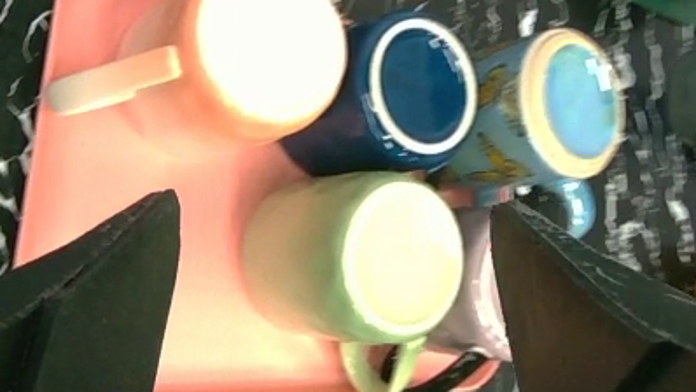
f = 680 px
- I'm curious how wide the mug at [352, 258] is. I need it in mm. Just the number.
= 108
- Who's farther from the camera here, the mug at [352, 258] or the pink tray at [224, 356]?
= pink tray
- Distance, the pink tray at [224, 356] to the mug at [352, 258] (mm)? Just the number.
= 103
